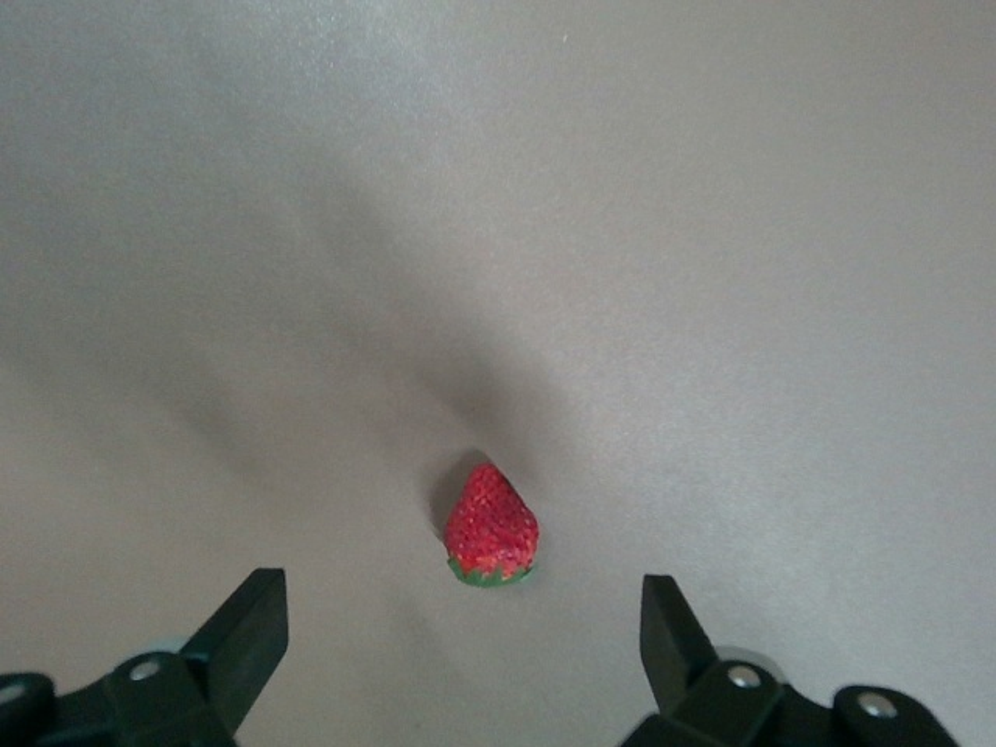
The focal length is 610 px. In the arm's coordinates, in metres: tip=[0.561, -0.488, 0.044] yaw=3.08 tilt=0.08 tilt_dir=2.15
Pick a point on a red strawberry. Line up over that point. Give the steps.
Red strawberry: at (492, 533)
Spot straight below the gripper: (466, 564)
Offset right in the picture ≈ 0.008 m
Offset up in the picture ≈ 0.010 m
Picture right, in the arm's axes = (cos(yaw), sin(yaw)) = (cos(3.08), sin(3.08)) = (-0.998, 0.062)
Picture up, in the arm's axes = (-sin(yaw), cos(yaw)) = (-0.062, -0.998)
Move = offset right × picture right + offset up × picture up = 0.008 × (-0.998, 0.062) + 0.010 × (-0.062, -0.998) = (-0.009, -0.009) m
Target = tip + move = (0.561, -0.488) + (-0.009, -0.009) = (0.552, -0.497) m
Distance to move = √((-0.009)² + (-0.009)²) = 0.013 m
Already lined up (within 0.02 m)? 0.013 < 0.02, so yes
